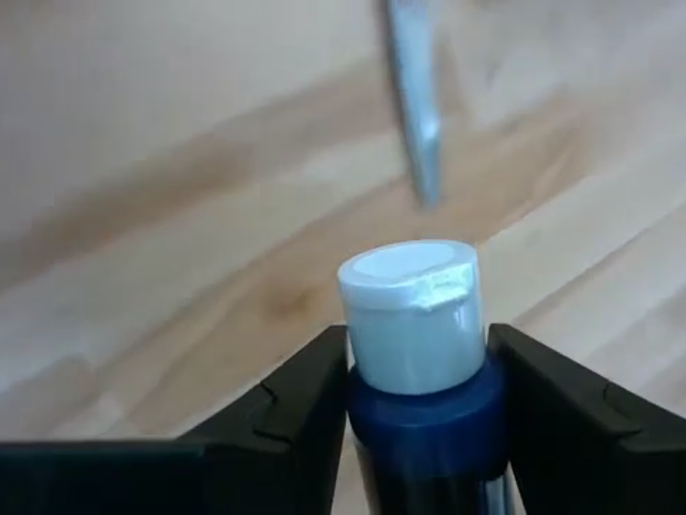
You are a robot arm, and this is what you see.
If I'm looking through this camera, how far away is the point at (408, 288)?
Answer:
Roughly 7.5 centimeters.
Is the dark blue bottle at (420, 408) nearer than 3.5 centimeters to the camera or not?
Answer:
No
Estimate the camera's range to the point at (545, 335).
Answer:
Roughly 21.5 centimeters.
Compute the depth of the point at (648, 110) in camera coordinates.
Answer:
Approximately 20.5 centimeters.
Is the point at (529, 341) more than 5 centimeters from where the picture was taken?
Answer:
Yes
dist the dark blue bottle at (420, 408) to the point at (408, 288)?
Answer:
Around 2.1 centimeters.
